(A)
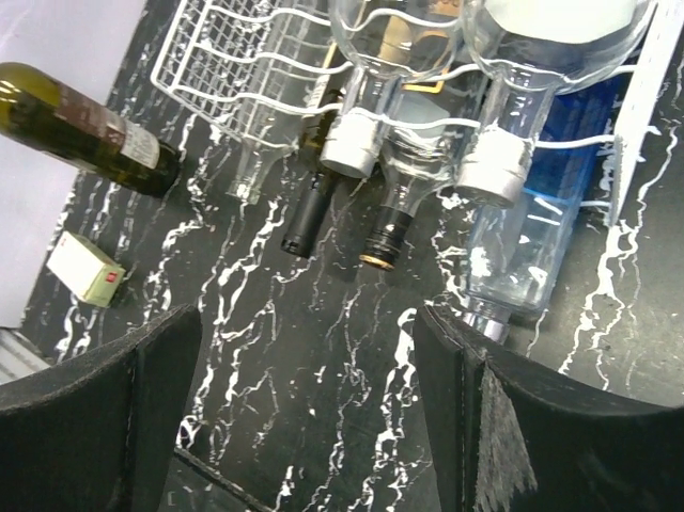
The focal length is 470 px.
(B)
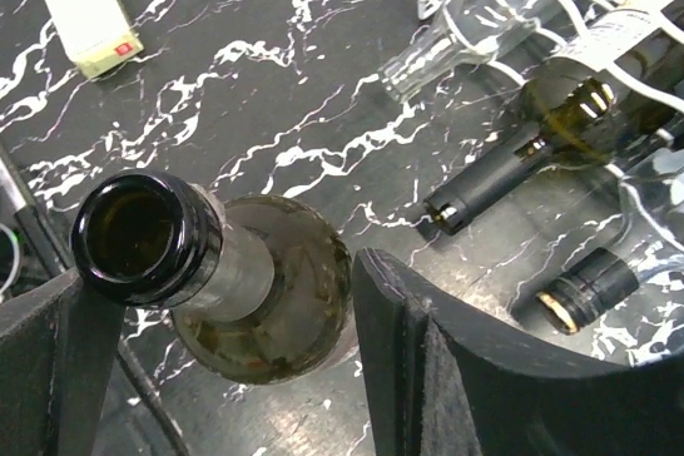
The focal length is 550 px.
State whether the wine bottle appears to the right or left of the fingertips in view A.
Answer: Left
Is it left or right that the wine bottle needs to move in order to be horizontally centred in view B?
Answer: Left
